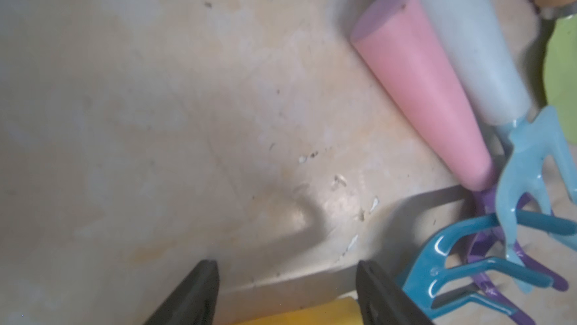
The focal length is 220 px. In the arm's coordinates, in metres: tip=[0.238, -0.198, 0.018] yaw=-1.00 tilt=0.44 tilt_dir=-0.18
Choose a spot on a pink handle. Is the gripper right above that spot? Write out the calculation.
Pink handle: at (393, 38)
Where the gripper would land: (276, 256)
Gap right in the image ≈ 0.038 m
Gap up in the image ≈ 0.086 m
Image right, in the arm's axes = (cos(yaw), sin(yaw)) = (cos(-1.00), sin(-1.00)) = (0.540, -0.841)
Image up, in the arm's axes = (-sin(yaw), cos(yaw)) = (0.841, 0.540)
Move = gap right · image right + gap up · image up = 0.038 · (0.540, -0.841) + 0.086 · (0.841, 0.540) = (0.093, 0.014) m
New position = tip + move = (0.238, -0.198) + (0.093, 0.014) = (0.331, -0.184) m
Length of the move = √(0.093² + 0.014²) = 0.094 m
Lined up (within 0.02 m)? 0.094 ≥ 0.02, so no
